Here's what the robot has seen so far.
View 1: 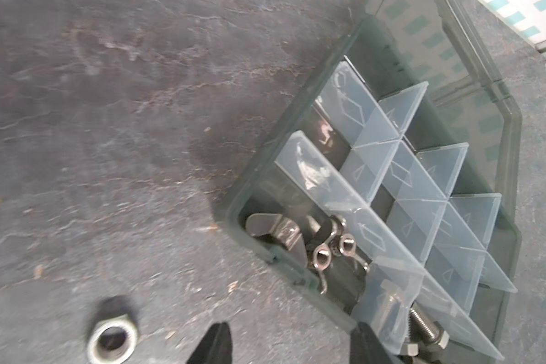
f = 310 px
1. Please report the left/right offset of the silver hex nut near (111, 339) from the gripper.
98 mm to the left
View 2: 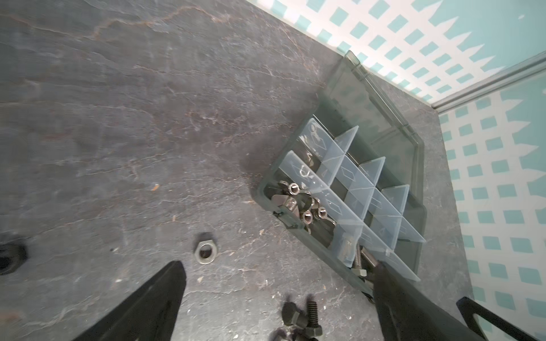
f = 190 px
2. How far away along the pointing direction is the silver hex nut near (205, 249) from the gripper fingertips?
101 mm
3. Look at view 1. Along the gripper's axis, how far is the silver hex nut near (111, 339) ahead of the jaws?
54 mm
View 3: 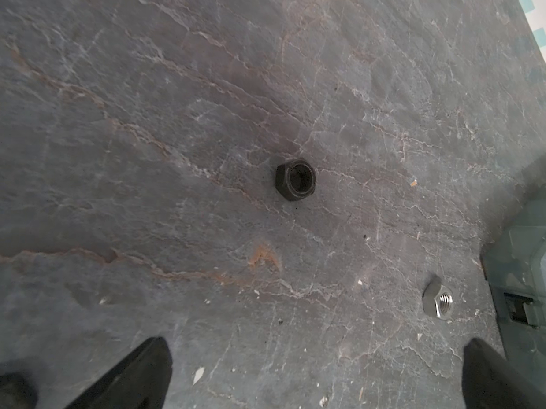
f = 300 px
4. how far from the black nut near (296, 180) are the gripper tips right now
95 mm
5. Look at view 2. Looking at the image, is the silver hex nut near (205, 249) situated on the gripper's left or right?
left
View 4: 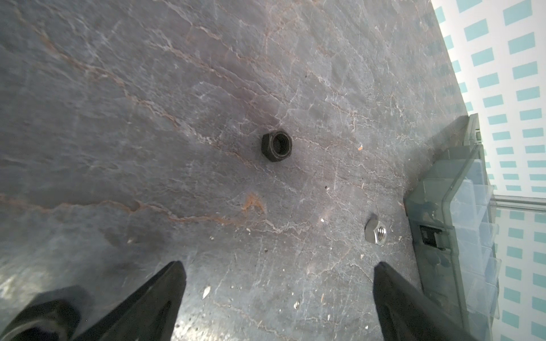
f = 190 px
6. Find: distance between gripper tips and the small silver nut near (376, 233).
158 mm
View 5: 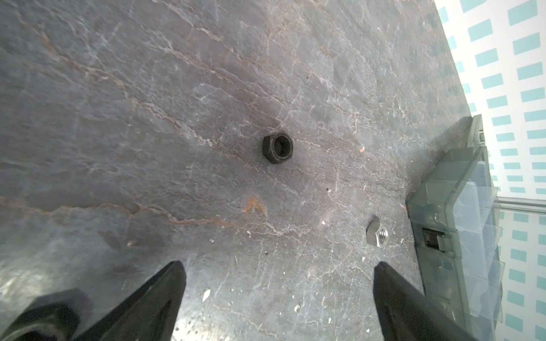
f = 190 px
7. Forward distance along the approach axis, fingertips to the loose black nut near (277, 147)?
71 mm
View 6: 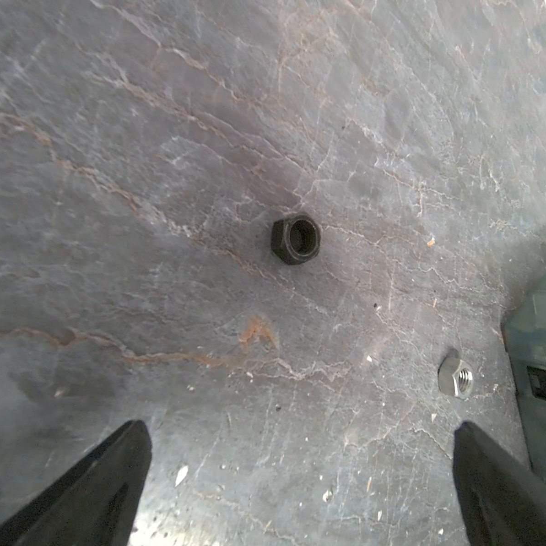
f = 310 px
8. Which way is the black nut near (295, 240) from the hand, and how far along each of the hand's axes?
1 mm to the right, then 33 mm up, then 72 mm forward
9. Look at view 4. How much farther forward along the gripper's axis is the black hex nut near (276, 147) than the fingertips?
74 mm
